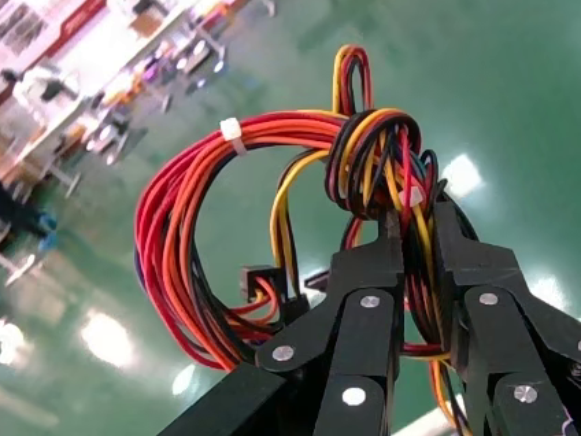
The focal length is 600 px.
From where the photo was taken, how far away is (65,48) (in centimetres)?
689.9

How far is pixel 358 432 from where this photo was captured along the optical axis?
0.288 feet

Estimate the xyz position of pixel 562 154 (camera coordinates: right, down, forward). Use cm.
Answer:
(108.3, -25.4, 224.7)

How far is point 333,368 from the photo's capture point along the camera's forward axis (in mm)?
103

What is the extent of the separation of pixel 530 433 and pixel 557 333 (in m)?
0.030

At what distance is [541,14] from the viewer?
2.994 m

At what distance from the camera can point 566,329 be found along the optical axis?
107 mm

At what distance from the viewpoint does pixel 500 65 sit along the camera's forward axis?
2.963 meters

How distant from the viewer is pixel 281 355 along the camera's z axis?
10.8 centimetres

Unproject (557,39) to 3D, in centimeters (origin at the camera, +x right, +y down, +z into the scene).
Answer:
(130.6, -88.0, 276.4)

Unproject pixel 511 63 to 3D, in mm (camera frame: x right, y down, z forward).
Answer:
(1123, -784, 2896)

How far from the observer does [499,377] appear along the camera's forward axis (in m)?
0.095

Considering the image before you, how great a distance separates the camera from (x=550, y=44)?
2.769m
